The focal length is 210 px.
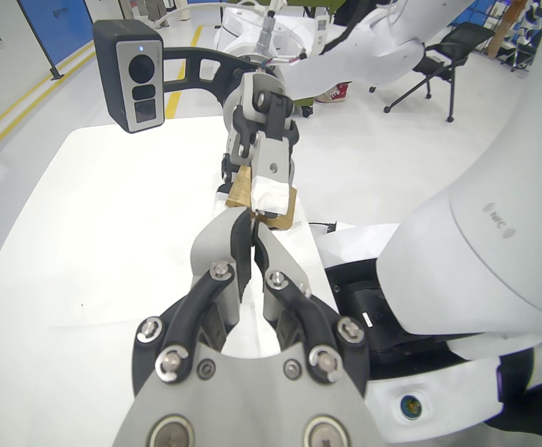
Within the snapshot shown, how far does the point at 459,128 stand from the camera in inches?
77.85

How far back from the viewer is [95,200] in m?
0.389

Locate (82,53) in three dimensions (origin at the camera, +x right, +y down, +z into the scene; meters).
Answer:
(-2.708, -2.471, 2.489)

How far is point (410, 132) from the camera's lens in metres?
1.837

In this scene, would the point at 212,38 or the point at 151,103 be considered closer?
the point at 151,103

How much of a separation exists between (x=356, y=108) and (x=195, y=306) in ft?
7.954

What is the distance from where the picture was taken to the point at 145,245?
1.125 ft

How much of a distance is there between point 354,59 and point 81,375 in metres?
0.601

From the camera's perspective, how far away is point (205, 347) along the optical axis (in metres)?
0.060

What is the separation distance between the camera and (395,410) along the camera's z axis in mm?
423

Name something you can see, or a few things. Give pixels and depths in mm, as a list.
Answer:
- key [253,216]: 125 mm
- brass padlock [237,193]: 127 mm

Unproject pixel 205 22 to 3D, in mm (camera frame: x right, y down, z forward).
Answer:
(-1218, -3811, 3584)

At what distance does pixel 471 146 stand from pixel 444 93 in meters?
1.101

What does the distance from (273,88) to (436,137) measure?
2.313 meters

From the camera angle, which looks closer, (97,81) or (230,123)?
(230,123)

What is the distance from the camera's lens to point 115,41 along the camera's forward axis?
0.100 metres

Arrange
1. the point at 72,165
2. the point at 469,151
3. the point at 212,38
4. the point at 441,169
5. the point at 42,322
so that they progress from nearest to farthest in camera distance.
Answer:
the point at 42,322
the point at 72,165
the point at 441,169
the point at 469,151
the point at 212,38

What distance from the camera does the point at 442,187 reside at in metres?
1.461
